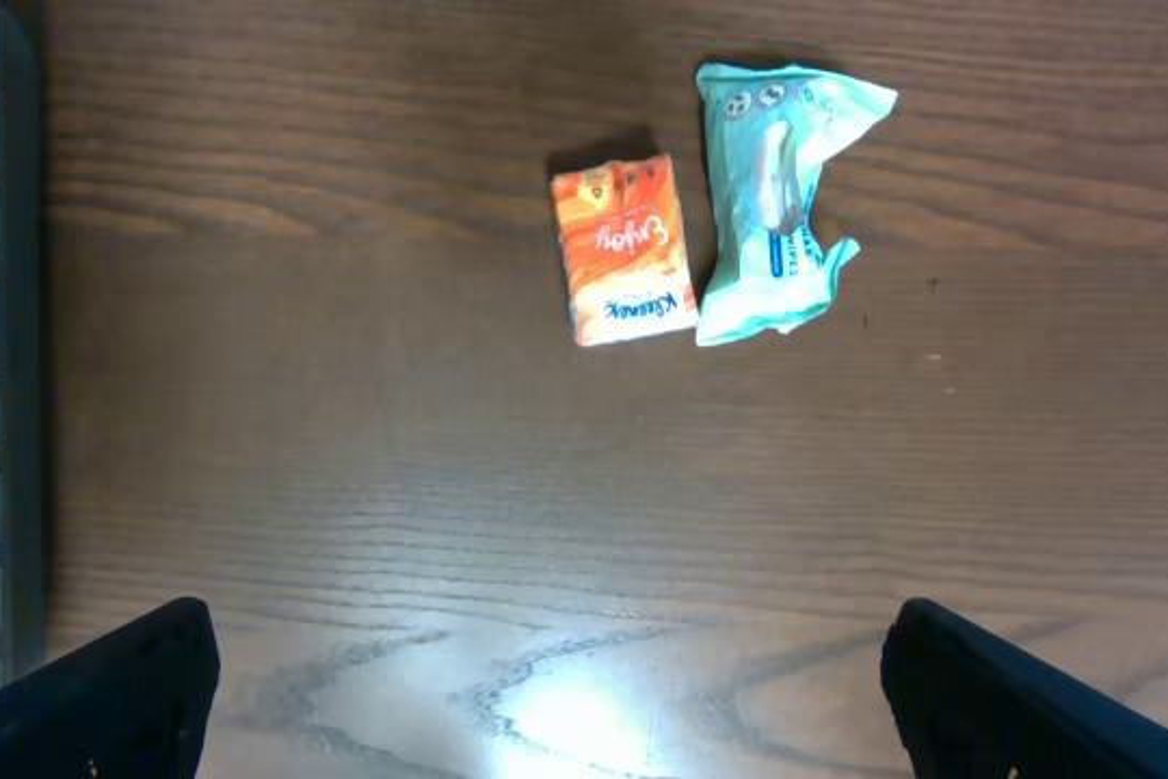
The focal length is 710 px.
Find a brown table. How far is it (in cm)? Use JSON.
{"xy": [392, 498], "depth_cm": 32.3}
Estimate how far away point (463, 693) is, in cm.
32.6
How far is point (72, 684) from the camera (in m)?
0.07
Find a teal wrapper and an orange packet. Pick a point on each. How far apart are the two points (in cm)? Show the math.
Teal wrapper: pixel (777, 200), depth ≈ 28.6 cm
Orange packet: pixel (621, 247), depth ≈ 29.1 cm
Offset across the image ≈ 6.6 cm
Depth offset = 29.1 - 28.6 = 0.5 cm
Total distance = √(offset across the image² + depth offset²) = √(6.6² + 0.5²) = 6.6 cm
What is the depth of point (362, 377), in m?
0.32
